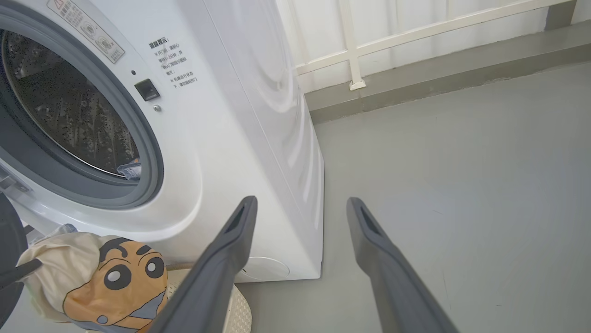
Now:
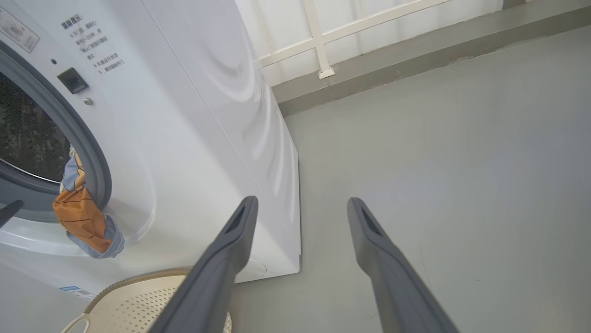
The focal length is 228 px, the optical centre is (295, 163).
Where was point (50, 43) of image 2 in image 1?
[134, 57]
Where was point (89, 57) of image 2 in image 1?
[168, 73]
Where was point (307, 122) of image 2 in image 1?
[335, 132]
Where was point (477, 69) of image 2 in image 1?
[514, 90]
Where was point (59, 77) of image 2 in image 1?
[136, 85]
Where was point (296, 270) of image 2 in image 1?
[317, 276]
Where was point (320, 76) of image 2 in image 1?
[351, 87]
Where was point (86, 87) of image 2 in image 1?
[157, 96]
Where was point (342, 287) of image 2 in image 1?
[362, 297]
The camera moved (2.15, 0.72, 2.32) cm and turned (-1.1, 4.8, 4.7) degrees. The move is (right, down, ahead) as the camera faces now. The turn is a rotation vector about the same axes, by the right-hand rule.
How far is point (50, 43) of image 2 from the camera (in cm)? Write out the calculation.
Match in image 1: (134, 57)
Lens distortion: too large to triangulate
Depth ≈ 17.5 cm
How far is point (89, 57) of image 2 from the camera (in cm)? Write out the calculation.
Match in image 1: (168, 73)
Lens distortion: too large to triangulate
Depth ≈ 17.1 cm
